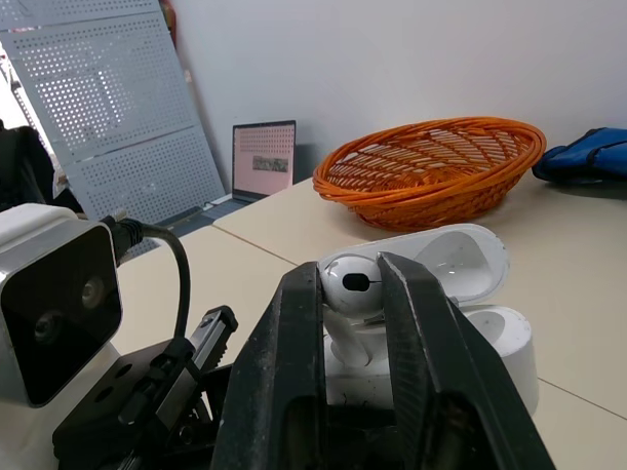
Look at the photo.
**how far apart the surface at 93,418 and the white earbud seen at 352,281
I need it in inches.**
Close to 3.3 inches.

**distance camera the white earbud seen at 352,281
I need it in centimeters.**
Roughly 9.3 centimeters.

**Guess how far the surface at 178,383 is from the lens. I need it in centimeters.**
12.8 centimeters from the camera.

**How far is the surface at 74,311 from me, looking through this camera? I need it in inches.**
Roughly 4.5 inches.

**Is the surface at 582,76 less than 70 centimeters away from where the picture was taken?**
Yes.

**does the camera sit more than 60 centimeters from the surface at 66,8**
Yes.

